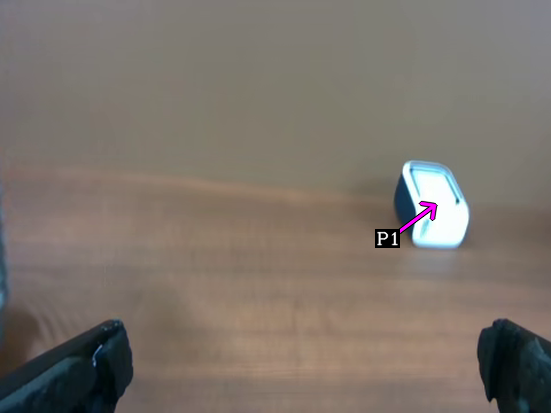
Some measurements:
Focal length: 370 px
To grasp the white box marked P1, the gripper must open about 4.3 inches.
